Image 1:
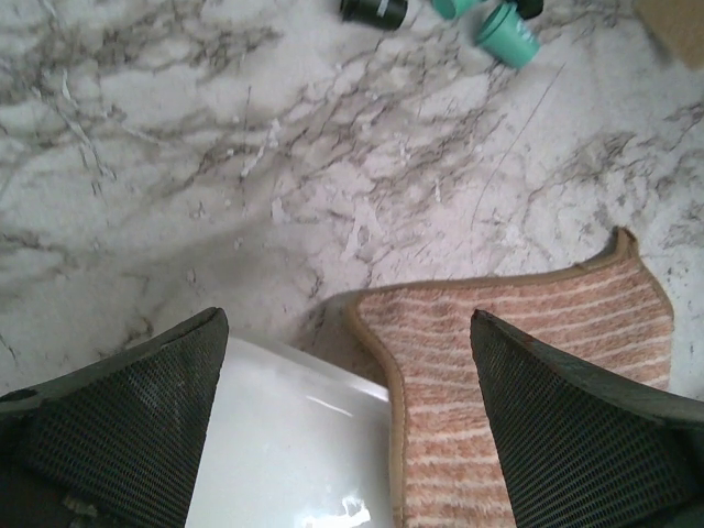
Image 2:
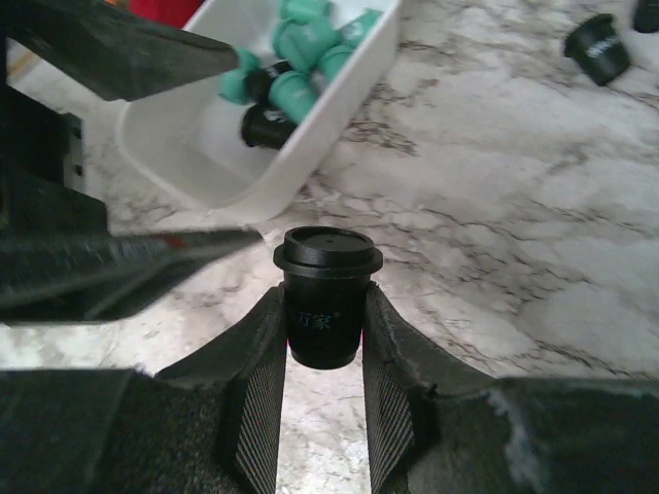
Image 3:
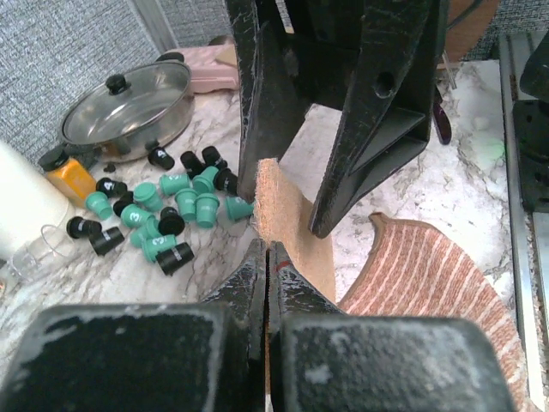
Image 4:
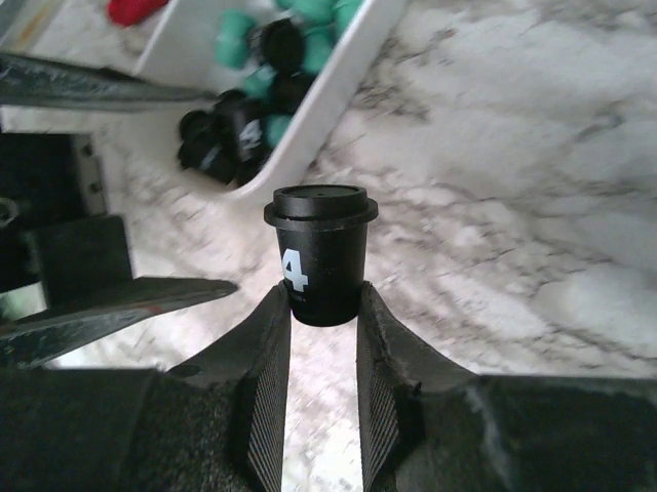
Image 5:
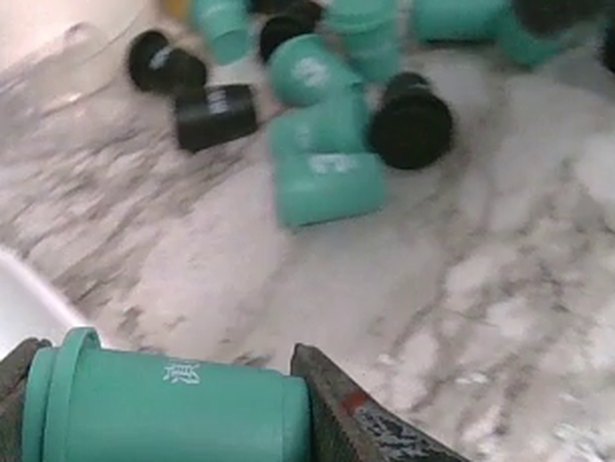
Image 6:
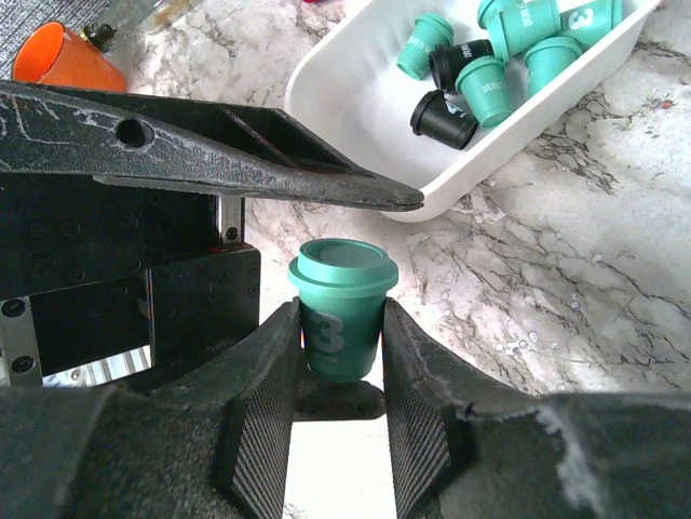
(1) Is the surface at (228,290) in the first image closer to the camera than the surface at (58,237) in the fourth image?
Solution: no
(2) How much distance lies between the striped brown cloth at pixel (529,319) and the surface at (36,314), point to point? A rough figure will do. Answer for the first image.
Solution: approx. 302mm
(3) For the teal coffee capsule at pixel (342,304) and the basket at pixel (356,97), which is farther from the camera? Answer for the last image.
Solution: the basket
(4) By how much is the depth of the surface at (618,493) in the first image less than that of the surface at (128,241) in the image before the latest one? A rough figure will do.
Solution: 308mm
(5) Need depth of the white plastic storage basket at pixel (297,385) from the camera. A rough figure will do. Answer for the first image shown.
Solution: approx. 251mm
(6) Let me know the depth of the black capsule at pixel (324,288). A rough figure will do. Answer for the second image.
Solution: approx. 123mm
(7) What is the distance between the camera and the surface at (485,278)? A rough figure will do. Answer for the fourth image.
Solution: approx. 268mm
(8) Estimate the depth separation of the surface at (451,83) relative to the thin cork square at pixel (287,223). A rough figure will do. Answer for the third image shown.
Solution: approx. 377mm
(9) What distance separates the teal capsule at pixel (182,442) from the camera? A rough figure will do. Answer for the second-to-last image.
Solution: approx. 111mm
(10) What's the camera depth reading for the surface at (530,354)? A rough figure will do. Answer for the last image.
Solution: approx. 268mm
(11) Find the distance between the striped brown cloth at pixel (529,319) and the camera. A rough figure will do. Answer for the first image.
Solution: approx. 298mm
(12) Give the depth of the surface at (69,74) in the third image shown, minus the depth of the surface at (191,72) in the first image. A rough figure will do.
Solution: 401mm
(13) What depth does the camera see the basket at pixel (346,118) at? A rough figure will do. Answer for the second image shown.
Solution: approx. 329mm
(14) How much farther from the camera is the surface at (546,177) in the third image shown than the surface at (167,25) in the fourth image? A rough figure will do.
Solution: 65mm
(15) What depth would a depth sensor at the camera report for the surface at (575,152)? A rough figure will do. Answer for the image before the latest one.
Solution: approx. 350mm
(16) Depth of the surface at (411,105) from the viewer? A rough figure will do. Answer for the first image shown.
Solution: approx. 319mm
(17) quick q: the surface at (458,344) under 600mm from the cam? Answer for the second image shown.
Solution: yes
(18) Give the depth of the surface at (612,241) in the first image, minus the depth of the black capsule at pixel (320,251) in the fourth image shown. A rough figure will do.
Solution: 221mm
